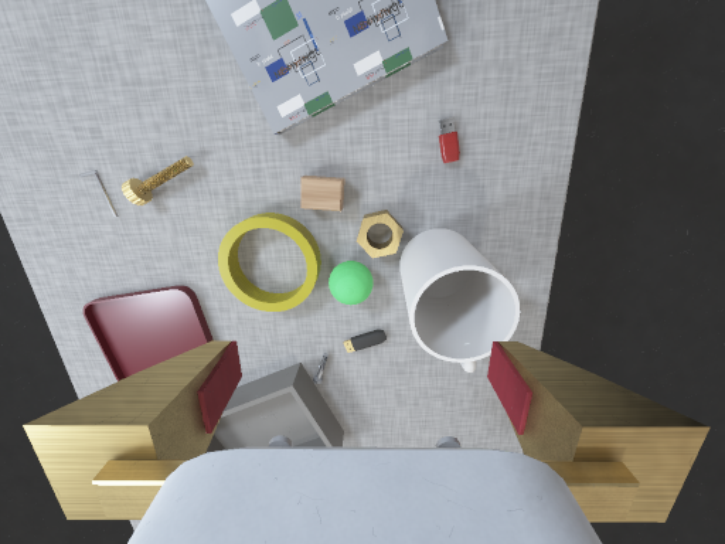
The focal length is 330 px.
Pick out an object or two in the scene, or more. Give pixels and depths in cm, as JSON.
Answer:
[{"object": "nut", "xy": [380, 247], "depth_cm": 31.2}, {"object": "USB stick", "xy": [448, 140], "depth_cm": 28.0}, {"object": "ball", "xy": [350, 282], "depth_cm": 29.6}, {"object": "block", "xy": [322, 193], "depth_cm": 28.9}, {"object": "mug", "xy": [456, 298], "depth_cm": 32.4}, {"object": "plug", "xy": [364, 340], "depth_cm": 35.2}]

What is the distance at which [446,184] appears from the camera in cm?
30.3

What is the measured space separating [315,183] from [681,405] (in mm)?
1801

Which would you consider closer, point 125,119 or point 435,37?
point 435,37

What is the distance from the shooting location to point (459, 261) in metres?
0.223

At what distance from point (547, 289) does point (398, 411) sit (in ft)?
0.714

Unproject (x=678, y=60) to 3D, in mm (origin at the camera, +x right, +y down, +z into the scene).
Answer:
(894, -598, 926)

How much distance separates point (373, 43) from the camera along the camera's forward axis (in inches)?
9.90

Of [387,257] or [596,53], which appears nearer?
[387,257]

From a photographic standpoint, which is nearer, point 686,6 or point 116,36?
point 116,36

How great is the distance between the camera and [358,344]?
35.5 centimetres

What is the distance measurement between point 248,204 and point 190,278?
0.106 m

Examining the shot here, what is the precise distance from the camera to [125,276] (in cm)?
35.0

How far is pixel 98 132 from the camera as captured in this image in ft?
0.985

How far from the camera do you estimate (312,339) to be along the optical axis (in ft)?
1.202

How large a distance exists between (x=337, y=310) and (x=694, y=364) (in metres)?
1.617

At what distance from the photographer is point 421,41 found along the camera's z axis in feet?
0.819

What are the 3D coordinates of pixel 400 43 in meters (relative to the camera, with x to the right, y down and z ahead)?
(0.029, -0.175, 0.251)
